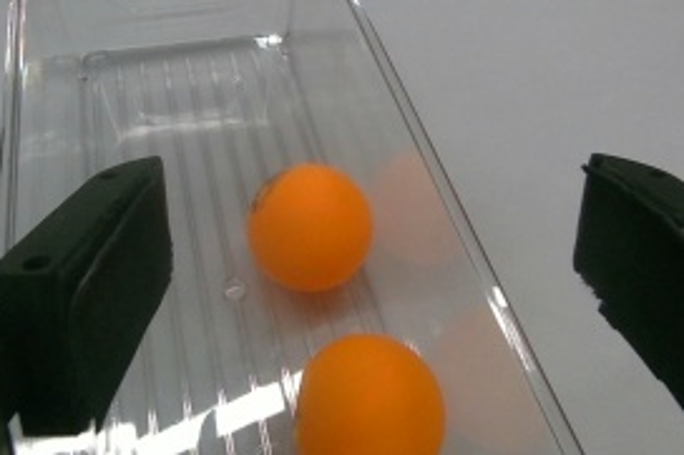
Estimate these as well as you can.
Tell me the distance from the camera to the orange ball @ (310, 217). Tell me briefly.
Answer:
Close to 16.4 centimetres.
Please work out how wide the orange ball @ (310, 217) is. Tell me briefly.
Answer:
Roughly 3.9 centimetres.
